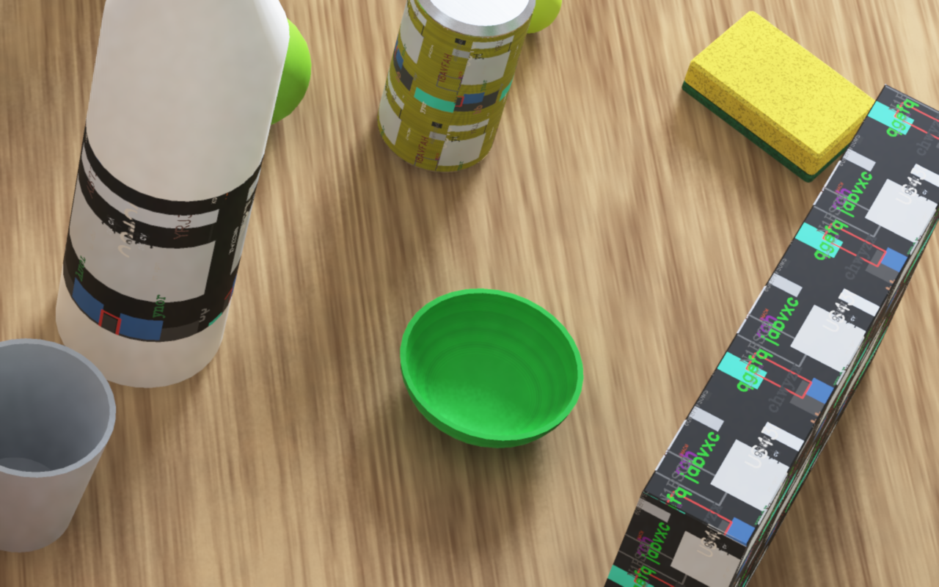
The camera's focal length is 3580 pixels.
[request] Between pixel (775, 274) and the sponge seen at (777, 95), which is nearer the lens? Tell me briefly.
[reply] Comparing the sponge seen at (777, 95) with pixel (775, 274), the nearer to the camera is pixel (775, 274).
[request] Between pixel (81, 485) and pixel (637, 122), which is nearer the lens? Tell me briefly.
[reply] Comparing pixel (637, 122) with pixel (81, 485), the nearer to the camera is pixel (81, 485).
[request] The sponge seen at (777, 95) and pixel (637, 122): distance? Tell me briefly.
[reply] Measured point to point, the sponge seen at (777, 95) and pixel (637, 122) are 0.08 m apart.
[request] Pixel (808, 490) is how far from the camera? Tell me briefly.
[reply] Pixel (808, 490) has a depth from the camera of 1.88 m.
